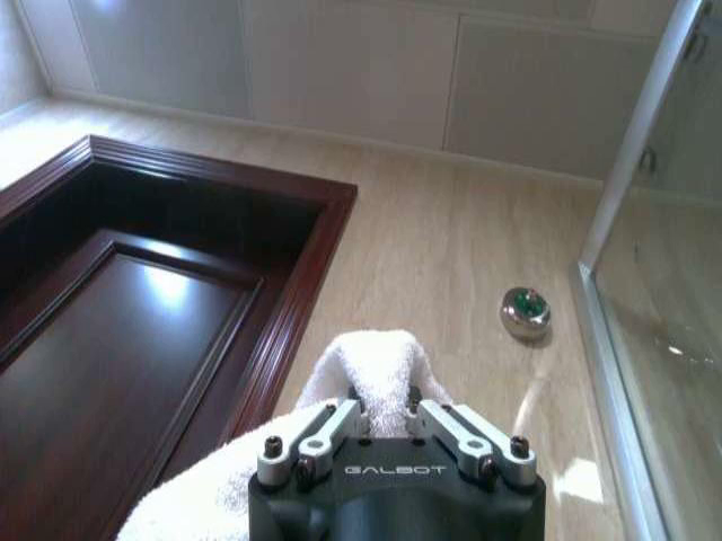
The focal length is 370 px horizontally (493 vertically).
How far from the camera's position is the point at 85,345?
0.77 metres

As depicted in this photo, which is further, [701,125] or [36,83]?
[36,83]

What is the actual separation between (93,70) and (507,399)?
59.31 inches

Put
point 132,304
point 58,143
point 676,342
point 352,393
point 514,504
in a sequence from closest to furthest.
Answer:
point 514,504 < point 352,393 < point 676,342 < point 132,304 < point 58,143

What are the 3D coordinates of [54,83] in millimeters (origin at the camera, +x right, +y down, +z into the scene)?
(-1123, -522, 1318)

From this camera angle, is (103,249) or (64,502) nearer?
(64,502)

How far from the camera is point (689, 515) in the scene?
1.395ft

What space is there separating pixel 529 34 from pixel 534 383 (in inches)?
25.73

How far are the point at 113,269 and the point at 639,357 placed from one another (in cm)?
112.7

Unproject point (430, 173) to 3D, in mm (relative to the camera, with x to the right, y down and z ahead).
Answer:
(193, -218, 1036)

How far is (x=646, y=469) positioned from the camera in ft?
1.58

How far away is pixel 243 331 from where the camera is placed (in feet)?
2.61

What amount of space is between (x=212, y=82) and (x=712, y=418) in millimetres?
1297

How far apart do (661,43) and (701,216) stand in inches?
8.77

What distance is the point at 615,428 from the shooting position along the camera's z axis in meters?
0.53

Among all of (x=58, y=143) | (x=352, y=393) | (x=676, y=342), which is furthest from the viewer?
(x=58, y=143)

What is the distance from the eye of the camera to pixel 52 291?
0.86m

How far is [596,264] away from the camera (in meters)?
0.71

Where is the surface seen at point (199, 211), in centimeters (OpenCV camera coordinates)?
(-44.3, -12.9, 98.1)

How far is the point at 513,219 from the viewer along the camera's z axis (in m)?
0.91

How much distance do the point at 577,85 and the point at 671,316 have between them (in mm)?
572

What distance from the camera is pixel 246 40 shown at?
106.8 centimetres

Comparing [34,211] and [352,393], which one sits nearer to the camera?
[352,393]
